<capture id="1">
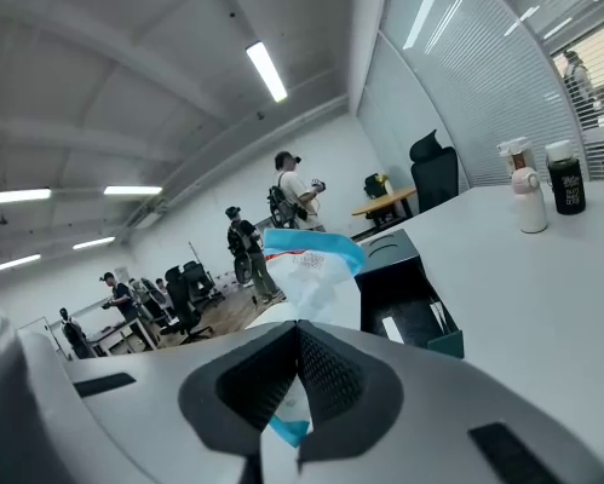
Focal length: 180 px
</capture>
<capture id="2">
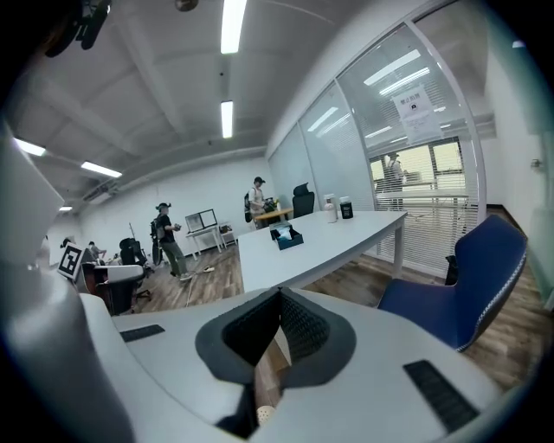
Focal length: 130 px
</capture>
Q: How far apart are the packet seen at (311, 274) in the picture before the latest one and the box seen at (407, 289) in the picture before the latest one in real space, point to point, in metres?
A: 0.32
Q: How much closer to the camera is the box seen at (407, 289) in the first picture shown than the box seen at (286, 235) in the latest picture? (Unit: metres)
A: 0.39
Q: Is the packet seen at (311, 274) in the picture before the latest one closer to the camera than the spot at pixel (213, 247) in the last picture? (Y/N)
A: Y
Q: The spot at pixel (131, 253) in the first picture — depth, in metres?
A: 5.03
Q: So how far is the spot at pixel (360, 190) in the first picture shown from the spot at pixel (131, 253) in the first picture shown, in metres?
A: 7.52
